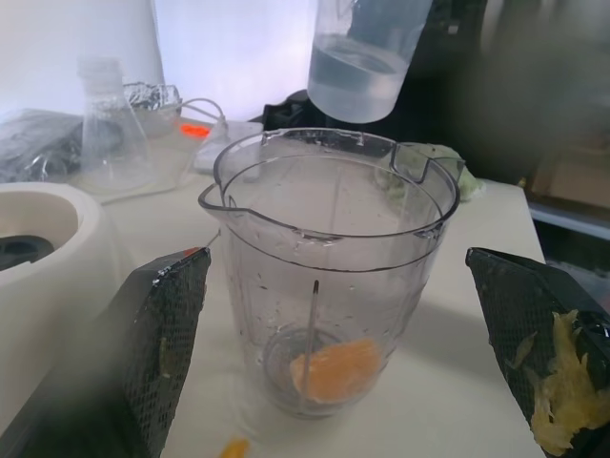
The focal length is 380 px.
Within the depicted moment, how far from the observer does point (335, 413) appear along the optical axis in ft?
0.870

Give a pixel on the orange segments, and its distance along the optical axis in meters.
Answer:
(335, 369), 0.221 meters

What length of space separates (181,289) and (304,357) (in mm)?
148

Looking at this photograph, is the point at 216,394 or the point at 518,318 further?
the point at 216,394

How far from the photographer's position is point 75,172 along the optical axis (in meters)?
0.530

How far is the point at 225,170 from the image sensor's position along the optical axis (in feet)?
0.643

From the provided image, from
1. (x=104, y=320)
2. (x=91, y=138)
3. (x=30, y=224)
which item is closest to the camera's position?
(x=104, y=320)

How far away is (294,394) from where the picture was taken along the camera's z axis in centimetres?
23.8

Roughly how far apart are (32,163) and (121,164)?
0.108m

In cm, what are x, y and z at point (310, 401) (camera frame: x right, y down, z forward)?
(0.6, 11.0, 24.2)

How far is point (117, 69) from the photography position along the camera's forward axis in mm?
485

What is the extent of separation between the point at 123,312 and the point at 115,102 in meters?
0.521

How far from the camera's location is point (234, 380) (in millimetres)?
288

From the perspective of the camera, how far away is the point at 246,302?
198 mm

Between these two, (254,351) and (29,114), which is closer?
(254,351)

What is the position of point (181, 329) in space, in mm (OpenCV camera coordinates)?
(-25, 20, 78)

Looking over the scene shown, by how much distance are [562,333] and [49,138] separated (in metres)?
0.627

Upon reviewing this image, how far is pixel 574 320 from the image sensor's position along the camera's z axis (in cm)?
6.1
